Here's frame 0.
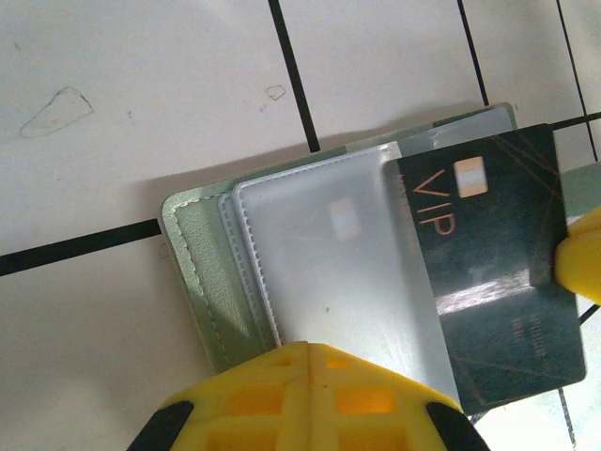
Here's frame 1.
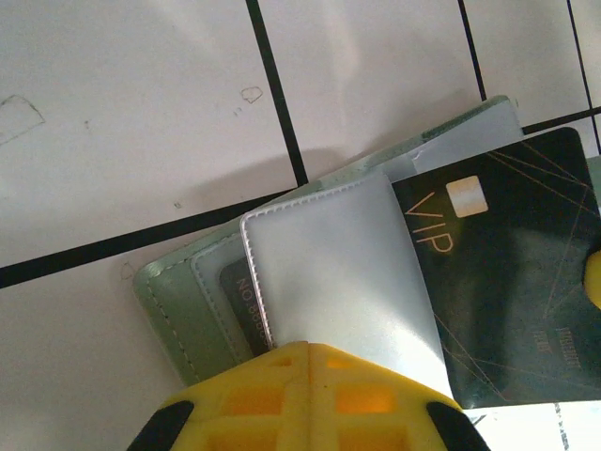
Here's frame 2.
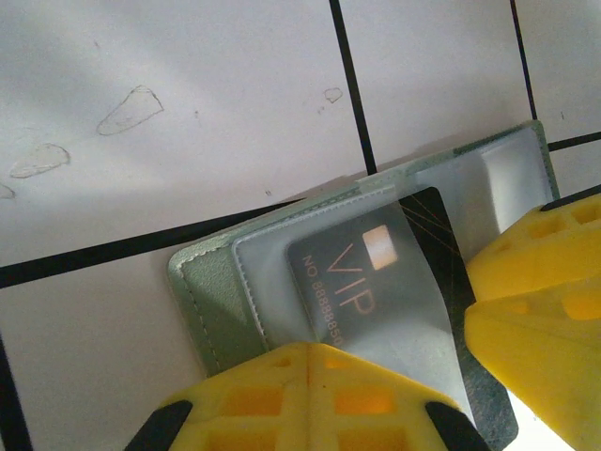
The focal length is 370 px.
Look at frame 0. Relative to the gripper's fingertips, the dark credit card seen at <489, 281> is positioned 0.06 m right, 0.01 m up and 0.02 m forward.
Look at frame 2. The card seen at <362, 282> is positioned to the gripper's right.
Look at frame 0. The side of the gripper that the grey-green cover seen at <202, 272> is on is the left.
